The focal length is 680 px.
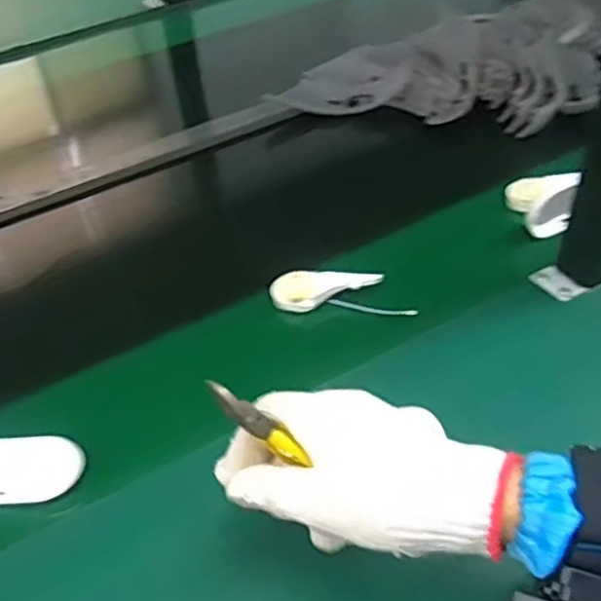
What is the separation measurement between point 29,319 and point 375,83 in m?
0.580

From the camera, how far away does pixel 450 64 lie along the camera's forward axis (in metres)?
0.887

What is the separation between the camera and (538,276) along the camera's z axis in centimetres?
61.3

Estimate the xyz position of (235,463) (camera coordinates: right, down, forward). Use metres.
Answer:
(-0.039, 0.096, 0.387)

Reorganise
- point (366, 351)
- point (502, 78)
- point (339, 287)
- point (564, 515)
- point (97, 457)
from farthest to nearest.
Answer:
point (366, 351)
point (502, 78)
point (97, 457)
point (339, 287)
point (564, 515)

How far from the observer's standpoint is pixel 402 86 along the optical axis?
34.04 inches

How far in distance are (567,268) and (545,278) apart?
0.021m

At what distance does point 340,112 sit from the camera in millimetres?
891

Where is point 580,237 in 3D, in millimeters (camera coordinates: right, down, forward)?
(235, -51, 582)

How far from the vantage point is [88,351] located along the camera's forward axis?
1033 millimetres

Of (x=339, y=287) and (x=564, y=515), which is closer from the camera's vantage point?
(x=564, y=515)

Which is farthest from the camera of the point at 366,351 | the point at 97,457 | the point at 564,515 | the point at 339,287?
the point at 366,351

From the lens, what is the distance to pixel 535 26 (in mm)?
923

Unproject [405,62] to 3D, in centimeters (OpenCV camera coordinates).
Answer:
(12.9, -29.2, 87.4)

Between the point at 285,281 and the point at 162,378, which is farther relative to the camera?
the point at 162,378

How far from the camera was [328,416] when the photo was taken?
374 millimetres

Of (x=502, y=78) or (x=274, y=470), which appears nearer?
(x=274, y=470)

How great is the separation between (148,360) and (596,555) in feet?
1.808

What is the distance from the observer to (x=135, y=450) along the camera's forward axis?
74.3 cm

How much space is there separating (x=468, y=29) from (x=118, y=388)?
0.605 metres

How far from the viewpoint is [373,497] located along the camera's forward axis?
0.343m

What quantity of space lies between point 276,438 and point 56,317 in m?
0.724
